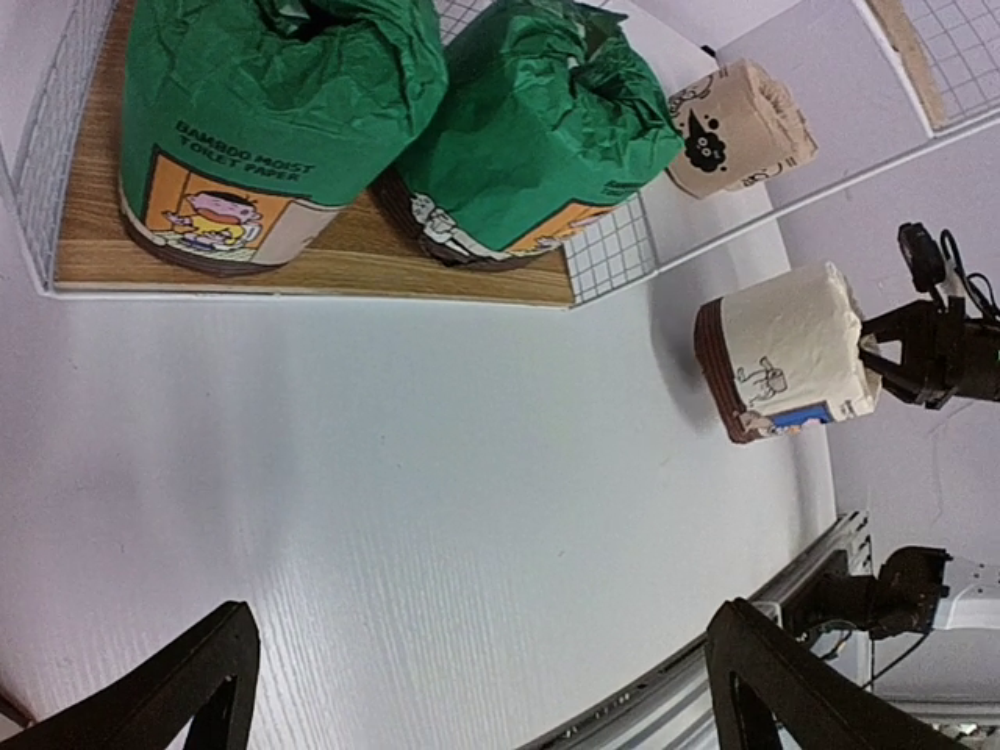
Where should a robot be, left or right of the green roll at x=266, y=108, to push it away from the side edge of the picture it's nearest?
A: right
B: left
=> B
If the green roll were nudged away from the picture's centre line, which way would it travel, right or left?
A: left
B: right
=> A
